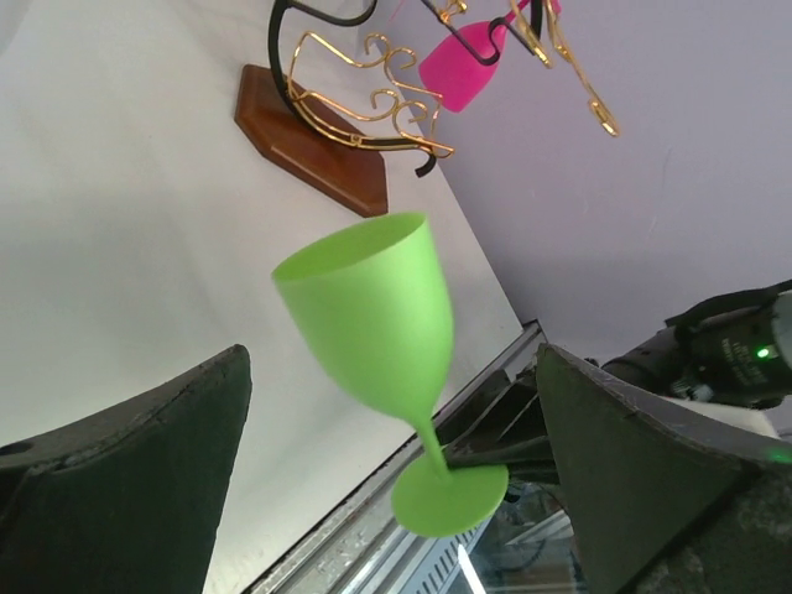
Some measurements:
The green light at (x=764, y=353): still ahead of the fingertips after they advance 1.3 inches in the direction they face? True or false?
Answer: true
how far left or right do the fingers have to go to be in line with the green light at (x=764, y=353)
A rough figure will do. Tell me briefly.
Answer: Roughly 9 inches to the right for the green light at (x=764, y=353).
